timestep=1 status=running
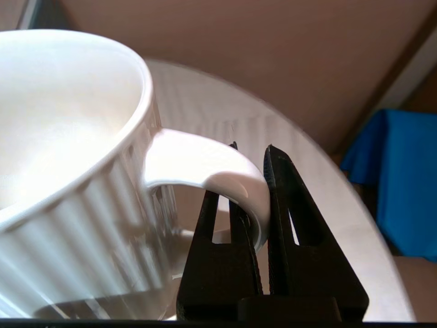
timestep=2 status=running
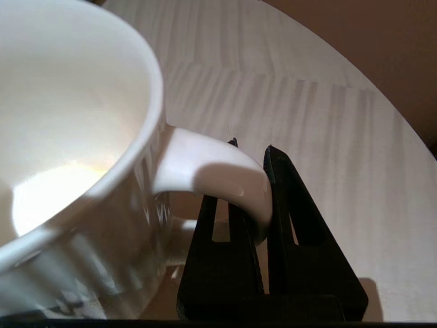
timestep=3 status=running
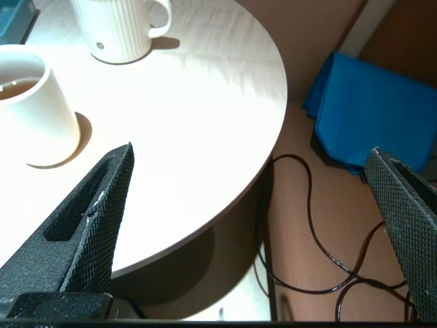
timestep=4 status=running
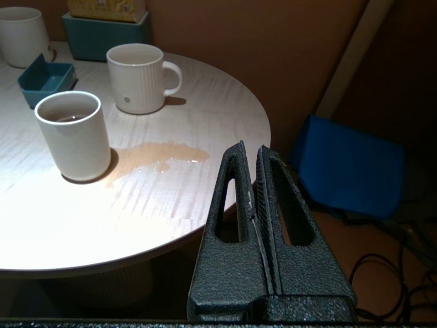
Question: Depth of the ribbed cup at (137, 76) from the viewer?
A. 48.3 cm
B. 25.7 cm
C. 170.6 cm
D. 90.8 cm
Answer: A

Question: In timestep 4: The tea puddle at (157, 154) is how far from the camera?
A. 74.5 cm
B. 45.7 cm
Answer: B

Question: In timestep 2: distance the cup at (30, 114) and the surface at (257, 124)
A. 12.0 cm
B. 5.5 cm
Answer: A

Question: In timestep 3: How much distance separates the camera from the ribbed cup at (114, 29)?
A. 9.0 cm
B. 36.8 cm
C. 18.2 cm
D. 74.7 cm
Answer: B

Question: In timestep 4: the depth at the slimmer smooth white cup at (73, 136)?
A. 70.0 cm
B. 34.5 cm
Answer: B

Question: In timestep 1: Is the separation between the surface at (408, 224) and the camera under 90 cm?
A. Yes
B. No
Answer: A

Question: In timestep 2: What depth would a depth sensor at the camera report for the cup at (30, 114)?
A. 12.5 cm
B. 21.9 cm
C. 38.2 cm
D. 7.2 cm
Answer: A

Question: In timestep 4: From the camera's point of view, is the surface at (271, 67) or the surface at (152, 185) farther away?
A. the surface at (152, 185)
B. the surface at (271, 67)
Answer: B

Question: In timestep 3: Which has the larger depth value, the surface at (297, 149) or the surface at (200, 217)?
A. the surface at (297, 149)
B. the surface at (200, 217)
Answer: A

